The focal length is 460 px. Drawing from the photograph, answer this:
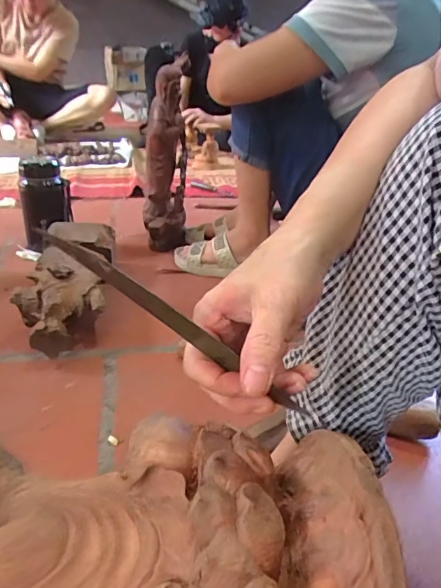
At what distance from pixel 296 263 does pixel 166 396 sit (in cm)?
44.1

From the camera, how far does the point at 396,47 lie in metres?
0.757

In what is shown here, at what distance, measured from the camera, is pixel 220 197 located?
1503 millimetres

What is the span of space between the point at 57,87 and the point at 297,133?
1516 millimetres

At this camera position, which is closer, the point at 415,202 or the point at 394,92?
the point at 415,202

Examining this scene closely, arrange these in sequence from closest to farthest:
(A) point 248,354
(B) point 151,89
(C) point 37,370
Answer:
(A) point 248,354
(C) point 37,370
(B) point 151,89

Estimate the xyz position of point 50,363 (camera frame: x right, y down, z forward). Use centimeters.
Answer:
(-26.6, 10.9, 71.1)

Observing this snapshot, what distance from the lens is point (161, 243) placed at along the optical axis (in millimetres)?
1076

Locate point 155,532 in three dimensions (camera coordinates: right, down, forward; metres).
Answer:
(-0.036, 0.131, 0.251)

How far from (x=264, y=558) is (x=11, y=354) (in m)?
0.601

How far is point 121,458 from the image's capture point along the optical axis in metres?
0.575

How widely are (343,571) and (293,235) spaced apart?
198mm

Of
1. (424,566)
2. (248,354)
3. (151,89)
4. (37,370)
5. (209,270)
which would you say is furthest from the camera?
(151,89)

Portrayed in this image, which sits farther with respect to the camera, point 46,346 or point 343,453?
point 46,346

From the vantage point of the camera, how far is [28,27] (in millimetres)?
1622

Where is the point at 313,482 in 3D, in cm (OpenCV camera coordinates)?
(6.2, 12.6, 30.6)

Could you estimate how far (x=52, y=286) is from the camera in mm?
750

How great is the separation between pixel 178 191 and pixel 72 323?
46.8cm

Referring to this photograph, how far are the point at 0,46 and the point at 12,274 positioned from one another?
3.995ft

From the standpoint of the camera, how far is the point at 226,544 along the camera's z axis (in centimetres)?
23.7

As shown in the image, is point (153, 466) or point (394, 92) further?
point (394, 92)

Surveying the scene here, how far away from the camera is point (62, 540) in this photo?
0.795 feet

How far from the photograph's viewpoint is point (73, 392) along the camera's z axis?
65.8 cm
